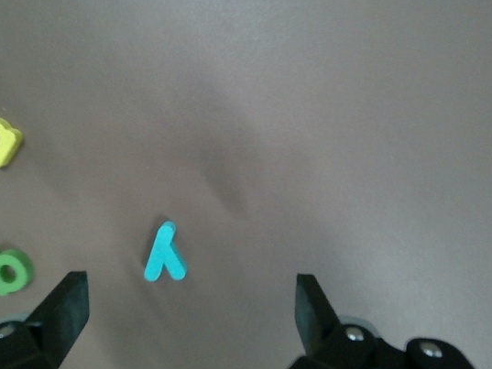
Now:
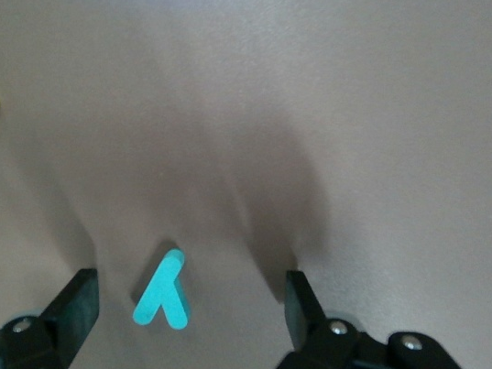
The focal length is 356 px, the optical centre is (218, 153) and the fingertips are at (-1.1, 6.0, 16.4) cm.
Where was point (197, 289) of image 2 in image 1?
[190, 247]
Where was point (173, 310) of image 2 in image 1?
[173, 266]
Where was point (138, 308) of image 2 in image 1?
[147, 268]
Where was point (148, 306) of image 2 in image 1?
[154, 266]
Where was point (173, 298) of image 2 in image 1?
[172, 257]
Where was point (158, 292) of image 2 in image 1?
[159, 254]
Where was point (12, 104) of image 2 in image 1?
[33, 135]
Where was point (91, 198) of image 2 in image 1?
[101, 194]
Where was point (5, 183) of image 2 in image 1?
[36, 193]
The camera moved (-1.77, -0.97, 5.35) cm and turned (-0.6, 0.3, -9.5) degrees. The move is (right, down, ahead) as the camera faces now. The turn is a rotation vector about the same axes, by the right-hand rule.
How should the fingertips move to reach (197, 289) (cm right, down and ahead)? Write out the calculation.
In image 1: (190, 247)
Lens distortion: small
Corrected for the turn = (190, 247) rotated by (0.6, -0.3, 9.5) degrees = (173, 237)
Disparity in y = 237 - 289 = -52 px
Pixels from centre = 237 - 153 = 84 px
Depth = (focal length × move down - pixels from centre × move ahead) / disparity = (356 × (-0.97) - 84 × 5.35) / (-52) = (-345.32 - 449.4) / (-52) = -794.72 / (-52) = 15.3 cm
Right of the camera = (x - centre x) × depth / focal length = (197 - 218) × 15.3 / 356 = -0.9 cm
Down from the camera = (y - centre y) × depth / focal length = (289 - 153) × 15.3 / 356 = 5.8 cm
From the fingertips = (right, down, depth) - fingertips = (-0.9, 5.8, 15.3) - (-1.1, 6.0, 16.4) = (0.2, -0.2, -1.1) cm
Is that point where the fingertips would close? yes
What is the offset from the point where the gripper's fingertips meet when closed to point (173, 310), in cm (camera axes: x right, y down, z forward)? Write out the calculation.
In image 1: (173, 266)
Lens distortion: small
Corrected for the turn = (173, 266) rotated by (0.6, -0.3, 9.5) degrees = (154, 253)
Disparity in y = 253 - 310 = -57 px
Pixels from centre = 253 - 153 = 100 px
Depth = (focal length × move down - pixels from centre × move ahead) / disparity = (356 × (-0.97) - 100 × 5.35) / (-57) = (-345.32 - 535) / (-57) = -880.32 / (-57) = 15.4 cm
Right of the camera = (x - centre x) × depth / focal length = (173 - 218) × 15.4 / 356 = -1.9 cm
Down from the camera = (y - centre y) × depth / focal length = (310 - 153) × 15.4 / 356 = 6.8 cm
From the fingertips = (right, down, depth) - fingertips = (-1.9, 6.8, 15.4) - (-1.1, 6.0, 16.4) = (-0.8, 0.8, -1.0) cm
Is that point where the fingertips would close? yes
